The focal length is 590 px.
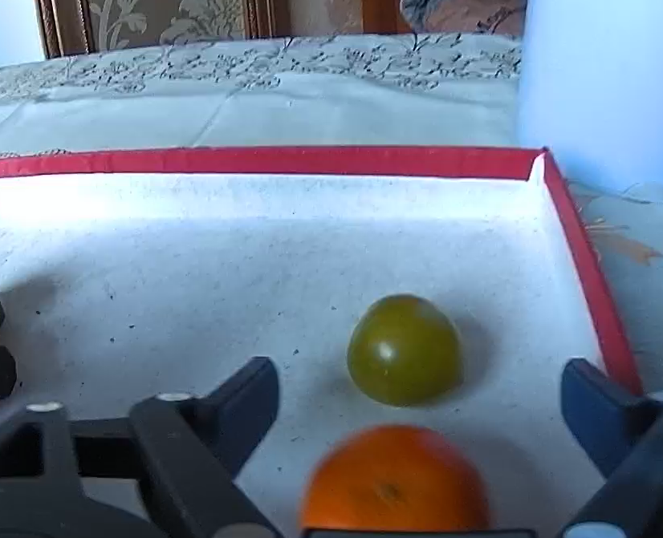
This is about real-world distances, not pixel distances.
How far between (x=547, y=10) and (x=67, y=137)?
0.332 metres

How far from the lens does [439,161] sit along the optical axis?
0.828ft

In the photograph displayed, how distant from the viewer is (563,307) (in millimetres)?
206

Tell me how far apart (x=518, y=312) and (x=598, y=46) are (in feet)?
0.482

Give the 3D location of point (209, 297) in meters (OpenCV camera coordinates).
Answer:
(-0.048, 0.012, 0.233)

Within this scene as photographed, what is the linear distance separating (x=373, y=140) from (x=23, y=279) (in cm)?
21.1

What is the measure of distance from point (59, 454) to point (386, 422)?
118 millimetres

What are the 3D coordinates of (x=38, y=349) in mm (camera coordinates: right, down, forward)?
(-117, 33, 217)

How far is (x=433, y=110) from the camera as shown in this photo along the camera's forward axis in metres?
0.380

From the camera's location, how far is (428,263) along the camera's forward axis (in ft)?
0.778

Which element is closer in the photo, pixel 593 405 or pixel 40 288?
pixel 593 405

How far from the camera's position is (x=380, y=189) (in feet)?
0.853

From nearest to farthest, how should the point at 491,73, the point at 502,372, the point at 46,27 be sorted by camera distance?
the point at 502,372, the point at 491,73, the point at 46,27

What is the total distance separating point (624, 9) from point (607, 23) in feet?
0.039

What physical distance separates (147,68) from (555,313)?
45.0 cm

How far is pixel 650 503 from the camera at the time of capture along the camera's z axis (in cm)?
6.0

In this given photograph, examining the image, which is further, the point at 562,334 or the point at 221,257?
the point at 221,257

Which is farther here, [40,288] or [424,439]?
[40,288]

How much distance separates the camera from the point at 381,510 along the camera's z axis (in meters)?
0.117

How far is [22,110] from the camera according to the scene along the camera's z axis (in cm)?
45.4

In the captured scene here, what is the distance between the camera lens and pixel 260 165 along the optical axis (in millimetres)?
267

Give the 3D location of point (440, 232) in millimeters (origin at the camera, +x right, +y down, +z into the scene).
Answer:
(46, -16, 254)

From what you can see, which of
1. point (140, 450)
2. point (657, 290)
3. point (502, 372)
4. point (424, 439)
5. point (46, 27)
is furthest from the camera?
point (46, 27)
